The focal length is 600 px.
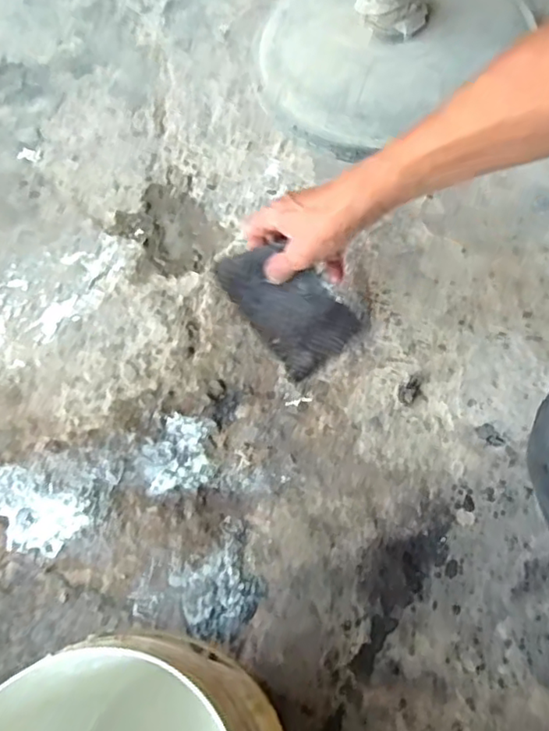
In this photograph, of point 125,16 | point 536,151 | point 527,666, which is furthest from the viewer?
point 125,16

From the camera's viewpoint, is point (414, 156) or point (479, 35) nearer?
point (414, 156)

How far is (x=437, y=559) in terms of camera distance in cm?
55.6

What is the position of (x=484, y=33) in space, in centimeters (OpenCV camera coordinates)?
(28.4, -45.0, 73.3)

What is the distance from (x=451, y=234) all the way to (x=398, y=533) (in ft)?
1.125

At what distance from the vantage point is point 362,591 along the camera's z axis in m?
0.563

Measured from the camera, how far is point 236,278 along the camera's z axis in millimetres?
572

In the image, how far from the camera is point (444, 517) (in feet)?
1.862

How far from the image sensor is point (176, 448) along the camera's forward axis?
0.659 metres

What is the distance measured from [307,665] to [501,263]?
45.2cm

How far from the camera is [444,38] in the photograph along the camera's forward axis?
0.747 m

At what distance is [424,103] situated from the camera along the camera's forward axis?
714mm

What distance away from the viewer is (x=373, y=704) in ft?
1.725

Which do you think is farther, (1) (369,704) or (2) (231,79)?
(2) (231,79)

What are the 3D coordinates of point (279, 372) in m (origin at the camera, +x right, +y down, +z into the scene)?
(0.011, 0.004, 0.656)

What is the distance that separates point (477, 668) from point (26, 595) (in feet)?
1.373

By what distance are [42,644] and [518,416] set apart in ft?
1.604

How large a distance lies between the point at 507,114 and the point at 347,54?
48.6 centimetres

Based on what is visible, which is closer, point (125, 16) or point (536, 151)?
point (536, 151)

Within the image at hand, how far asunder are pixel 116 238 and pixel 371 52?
16.25 inches

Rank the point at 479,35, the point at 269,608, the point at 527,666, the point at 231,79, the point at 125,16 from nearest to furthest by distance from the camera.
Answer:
the point at 527,666 < the point at 269,608 < the point at 479,35 < the point at 231,79 < the point at 125,16

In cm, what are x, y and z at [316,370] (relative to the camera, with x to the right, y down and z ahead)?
(5.0, 0.2, 65.0)

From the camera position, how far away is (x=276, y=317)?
0.608 meters
